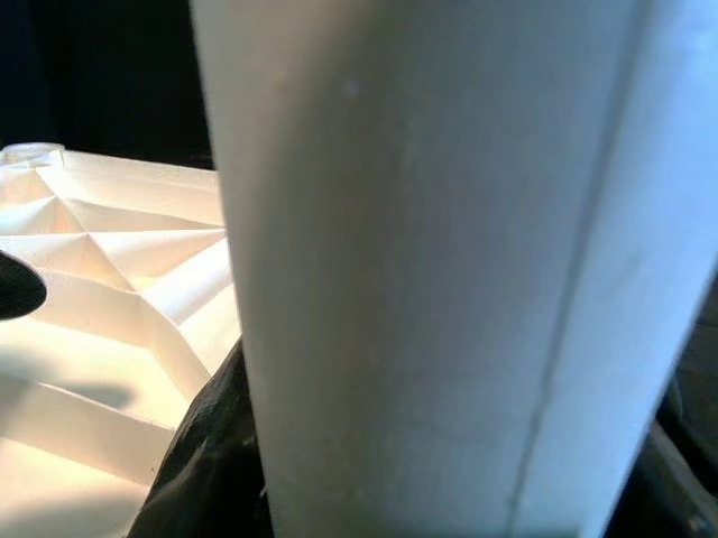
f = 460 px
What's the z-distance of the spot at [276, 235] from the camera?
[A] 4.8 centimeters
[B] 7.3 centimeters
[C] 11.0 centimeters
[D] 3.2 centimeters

[A]

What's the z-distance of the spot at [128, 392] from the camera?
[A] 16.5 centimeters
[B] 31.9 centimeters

[A]

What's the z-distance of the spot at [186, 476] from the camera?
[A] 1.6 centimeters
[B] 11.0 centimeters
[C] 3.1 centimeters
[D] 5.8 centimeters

[D]

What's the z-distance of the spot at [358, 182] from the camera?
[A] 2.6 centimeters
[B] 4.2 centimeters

[B]

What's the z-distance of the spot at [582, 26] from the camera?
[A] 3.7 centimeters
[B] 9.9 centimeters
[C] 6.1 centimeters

[A]

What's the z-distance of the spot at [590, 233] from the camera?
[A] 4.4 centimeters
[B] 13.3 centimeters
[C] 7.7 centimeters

[A]

